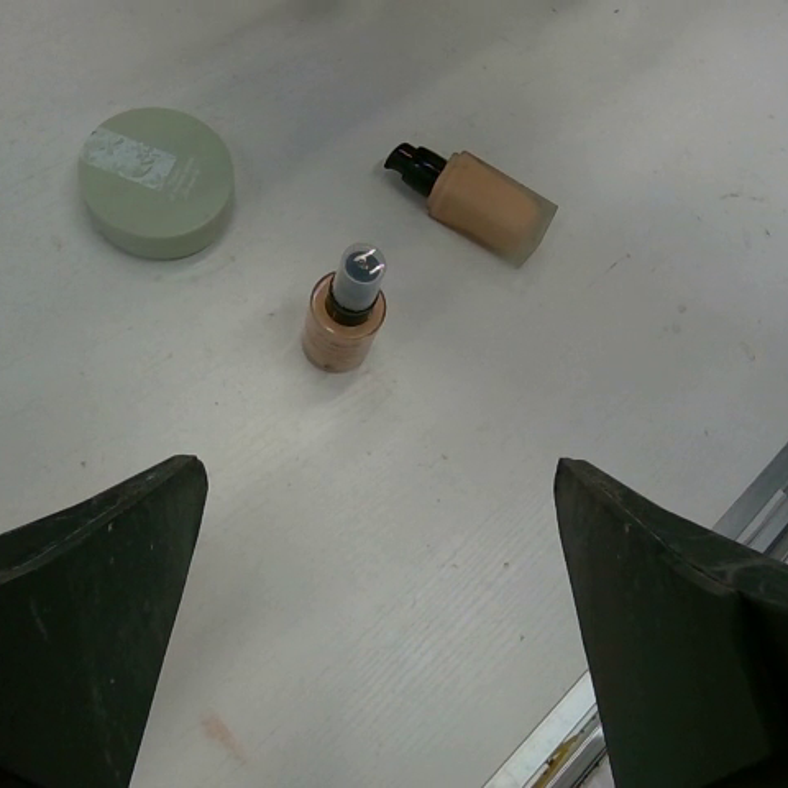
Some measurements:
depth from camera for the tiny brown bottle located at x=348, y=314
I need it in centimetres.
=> 29.3
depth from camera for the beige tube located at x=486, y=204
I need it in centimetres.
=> 36.6
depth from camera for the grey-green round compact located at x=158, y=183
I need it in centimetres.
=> 32.6
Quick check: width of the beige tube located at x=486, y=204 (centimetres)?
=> 4.1
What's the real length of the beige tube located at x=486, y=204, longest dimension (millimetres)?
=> 100
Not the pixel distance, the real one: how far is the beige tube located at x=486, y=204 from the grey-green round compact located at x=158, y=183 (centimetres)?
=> 17.7
